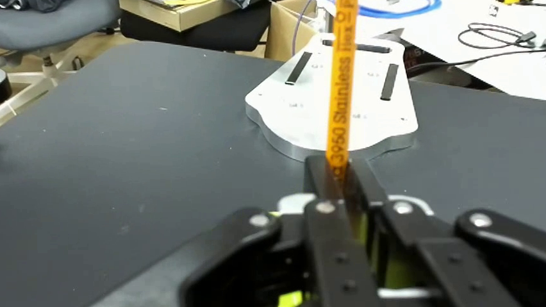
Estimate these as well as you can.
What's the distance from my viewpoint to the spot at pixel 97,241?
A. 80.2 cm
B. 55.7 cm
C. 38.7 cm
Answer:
C. 38.7 cm
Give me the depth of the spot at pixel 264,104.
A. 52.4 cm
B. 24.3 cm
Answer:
A. 52.4 cm
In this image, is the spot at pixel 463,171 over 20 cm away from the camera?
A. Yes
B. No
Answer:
A. Yes
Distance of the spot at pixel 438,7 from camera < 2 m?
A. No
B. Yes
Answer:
B. Yes
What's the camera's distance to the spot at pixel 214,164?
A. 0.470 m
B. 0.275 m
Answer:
A. 0.470 m
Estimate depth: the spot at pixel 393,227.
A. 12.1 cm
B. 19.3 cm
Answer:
A. 12.1 cm
